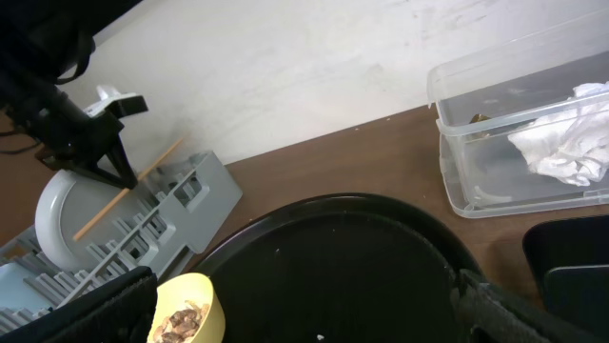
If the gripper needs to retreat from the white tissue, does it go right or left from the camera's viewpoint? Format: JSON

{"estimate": "left"}

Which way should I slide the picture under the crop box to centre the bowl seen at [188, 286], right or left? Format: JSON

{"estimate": "right"}

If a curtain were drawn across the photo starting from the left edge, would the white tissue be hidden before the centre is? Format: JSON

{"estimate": "no"}

